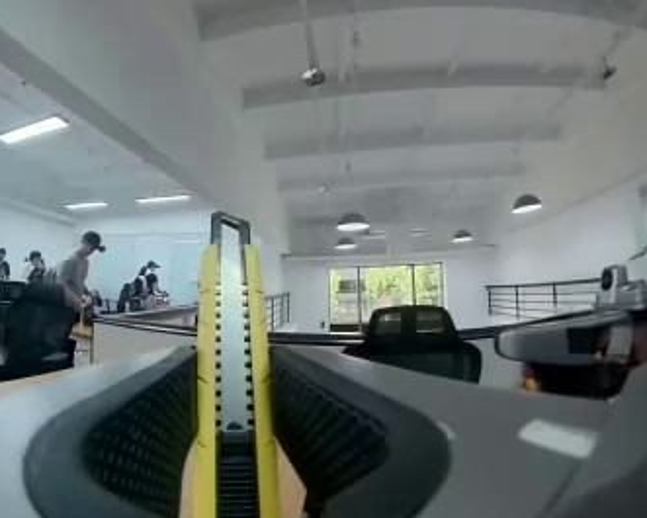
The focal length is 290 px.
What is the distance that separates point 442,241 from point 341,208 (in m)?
2.236

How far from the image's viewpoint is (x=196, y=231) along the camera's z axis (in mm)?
5443

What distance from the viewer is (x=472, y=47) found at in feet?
9.777

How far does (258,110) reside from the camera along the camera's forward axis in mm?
3662

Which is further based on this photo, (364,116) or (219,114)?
(364,116)

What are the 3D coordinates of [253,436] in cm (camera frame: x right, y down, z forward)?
(-2.2, 6.4, 9.8)

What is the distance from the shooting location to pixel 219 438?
94mm

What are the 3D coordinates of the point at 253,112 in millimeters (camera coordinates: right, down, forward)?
(-911, -2045, 3695)

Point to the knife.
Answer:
(229, 415)

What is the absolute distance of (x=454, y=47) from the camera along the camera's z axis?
2977mm

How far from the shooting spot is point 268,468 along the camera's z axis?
0.092 meters

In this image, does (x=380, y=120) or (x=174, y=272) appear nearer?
(x=380, y=120)

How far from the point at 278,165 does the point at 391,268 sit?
10.190ft

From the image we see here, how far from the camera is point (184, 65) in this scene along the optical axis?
78.58 inches

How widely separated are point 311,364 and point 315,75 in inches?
98.74

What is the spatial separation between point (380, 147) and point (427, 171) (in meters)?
1.396

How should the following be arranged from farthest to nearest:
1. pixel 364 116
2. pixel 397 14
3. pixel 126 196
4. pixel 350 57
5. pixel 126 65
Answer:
pixel 126 196, pixel 364 116, pixel 350 57, pixel 397 14, pixel 126 65

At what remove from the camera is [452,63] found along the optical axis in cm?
322.0
